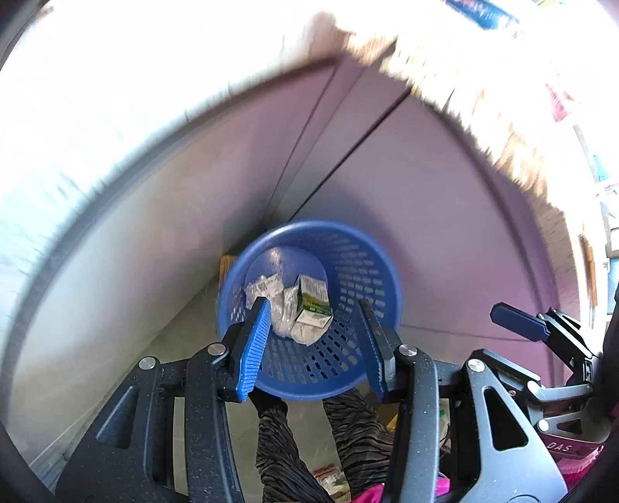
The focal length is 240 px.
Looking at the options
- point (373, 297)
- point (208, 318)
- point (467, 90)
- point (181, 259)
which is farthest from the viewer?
point (208, 318)

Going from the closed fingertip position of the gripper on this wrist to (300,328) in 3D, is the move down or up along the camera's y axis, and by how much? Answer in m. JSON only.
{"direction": "down", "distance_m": 0.128}

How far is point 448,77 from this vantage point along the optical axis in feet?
0.232

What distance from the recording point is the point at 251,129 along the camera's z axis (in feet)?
0.454

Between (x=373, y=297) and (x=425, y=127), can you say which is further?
(x=373, y=297)

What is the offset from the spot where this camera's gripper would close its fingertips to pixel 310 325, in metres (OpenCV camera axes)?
(-0.001, 0.122, 0.326)

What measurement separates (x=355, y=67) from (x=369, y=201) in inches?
7.52

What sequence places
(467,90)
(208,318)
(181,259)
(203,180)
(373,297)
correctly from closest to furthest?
(467,90) → (203,180) → (181,259) → (373,297) → (208,318)

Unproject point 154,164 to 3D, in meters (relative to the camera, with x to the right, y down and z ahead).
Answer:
(-0.068, -0.036, 0.084)

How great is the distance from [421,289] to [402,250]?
3.59 inches

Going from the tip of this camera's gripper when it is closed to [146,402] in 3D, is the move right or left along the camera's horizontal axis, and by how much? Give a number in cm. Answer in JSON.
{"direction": "left", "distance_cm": 4.6}

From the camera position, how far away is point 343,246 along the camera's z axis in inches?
14.32

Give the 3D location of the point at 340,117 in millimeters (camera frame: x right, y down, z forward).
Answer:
(34, -147, 243)

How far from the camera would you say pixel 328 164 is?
12.78 inches

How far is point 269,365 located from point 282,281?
19.1cm

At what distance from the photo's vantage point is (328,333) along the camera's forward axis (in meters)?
0.451

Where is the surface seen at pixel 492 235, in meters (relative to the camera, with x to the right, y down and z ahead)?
(0.195, -0.012, 0.201)

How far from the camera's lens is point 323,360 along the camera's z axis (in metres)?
0.379

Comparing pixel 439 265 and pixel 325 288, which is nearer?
pixel 439 265

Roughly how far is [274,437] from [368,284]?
1.634 feet

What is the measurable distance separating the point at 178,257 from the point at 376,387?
0.799 ft

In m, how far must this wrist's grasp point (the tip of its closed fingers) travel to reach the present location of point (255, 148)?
0.126

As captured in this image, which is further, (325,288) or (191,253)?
(325,288)

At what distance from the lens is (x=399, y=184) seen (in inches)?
10.27

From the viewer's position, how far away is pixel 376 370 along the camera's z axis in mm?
68

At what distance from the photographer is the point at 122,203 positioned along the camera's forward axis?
82mm

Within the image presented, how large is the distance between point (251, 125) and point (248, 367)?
133 mm
